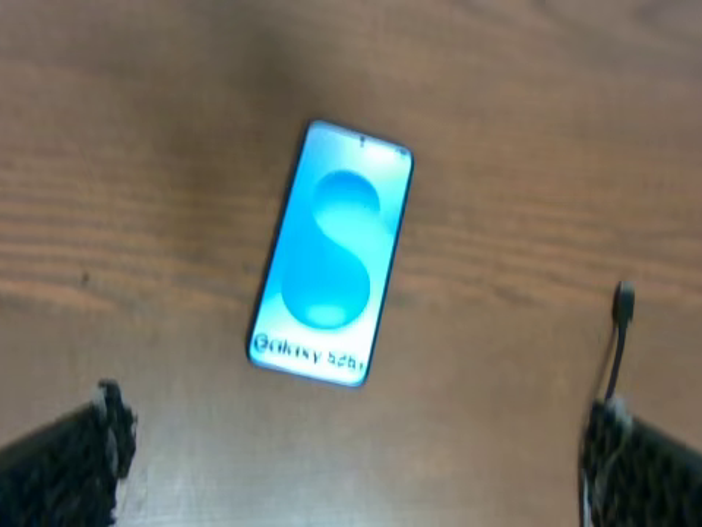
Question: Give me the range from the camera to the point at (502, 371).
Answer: 32.2 centimeters

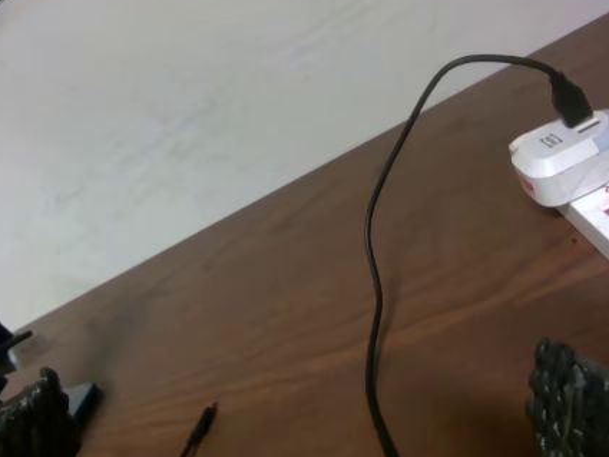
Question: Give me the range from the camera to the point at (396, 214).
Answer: 43.7 centimeters

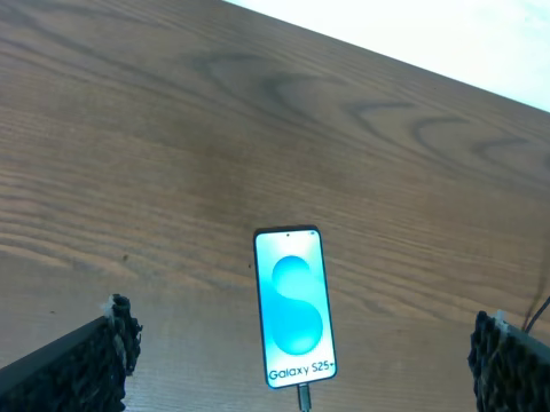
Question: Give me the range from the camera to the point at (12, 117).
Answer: 38.7 centimeters

